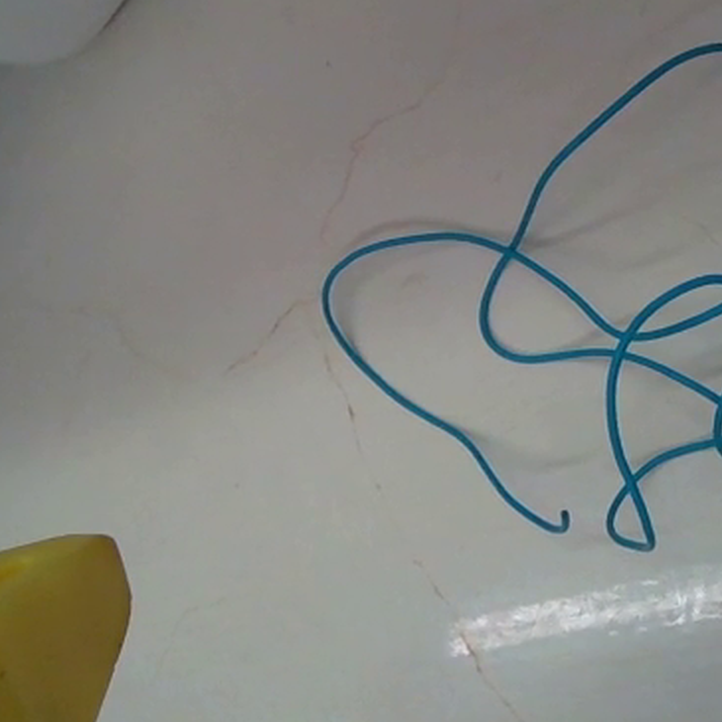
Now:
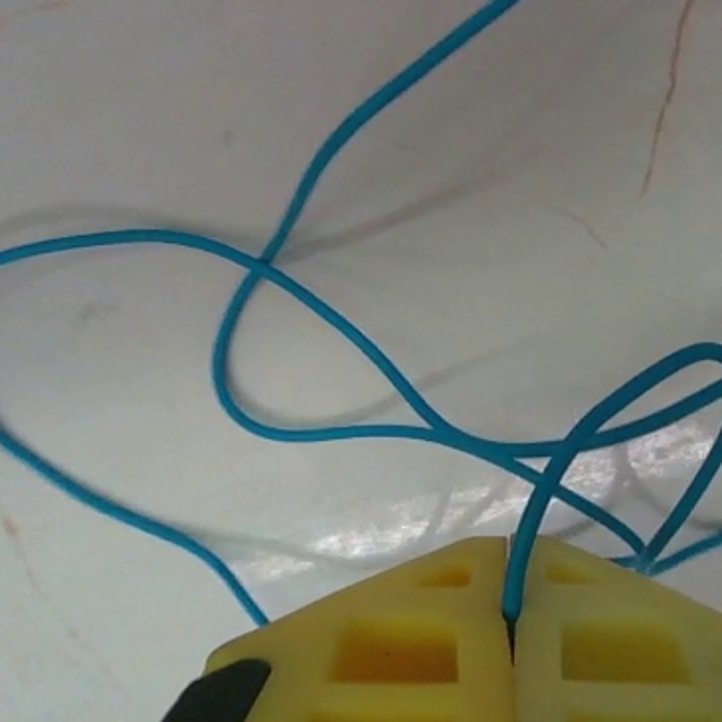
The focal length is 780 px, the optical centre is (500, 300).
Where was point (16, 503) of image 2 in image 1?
[358, 398]
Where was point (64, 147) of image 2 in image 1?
[410, 185]
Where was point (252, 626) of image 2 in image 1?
[486, 491]
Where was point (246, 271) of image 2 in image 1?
[501, 255]
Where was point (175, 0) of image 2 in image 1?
[476, 105]
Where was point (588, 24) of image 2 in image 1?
[704, 109]
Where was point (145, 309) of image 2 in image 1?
[443, 278]
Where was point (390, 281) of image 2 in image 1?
[585, 263]
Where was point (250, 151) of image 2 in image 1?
[509, 186]
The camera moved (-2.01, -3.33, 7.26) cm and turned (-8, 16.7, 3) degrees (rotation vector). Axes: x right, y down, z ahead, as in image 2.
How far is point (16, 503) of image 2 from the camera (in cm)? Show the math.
Same point in image 1: (358, 398)
Lens distortion: small
With the camera's turn undone = (358, 398) rotated by (8, -16.7, -3) degrees = (108, 307)
Disparity in y = 307 - 503 = -196 px
Pixels from centre = 307 - 300 = 7 px
Depth = (focal length * move down - pixels from centre * move ahead) / disparity = (780 * (-3.33) - 7 * 7.26) / (-196) = (-2597.4 - 50.82) / (-196) = -2648.22 / (-196) = 13.5 cm
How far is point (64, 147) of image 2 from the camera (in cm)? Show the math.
Same point in image 1: (410, 185)
Lens distortion: small
With the camera's turn undone = (410, 185) rotated by (8, -16.7, -3) degrees = (147, 67)
Disparity in x = 147 - 64 = 83 px
Pixels from centre = 147 - 500 = -353 px
Depth = (focal length * move right - pixels from centre * move ahead) / disparity = (780 * (-2.01) - (-353) * 7.26) / 83 = (-1567.8 - (-2562.78)) / 83 = 994.98 / 83 = 12.0 cm
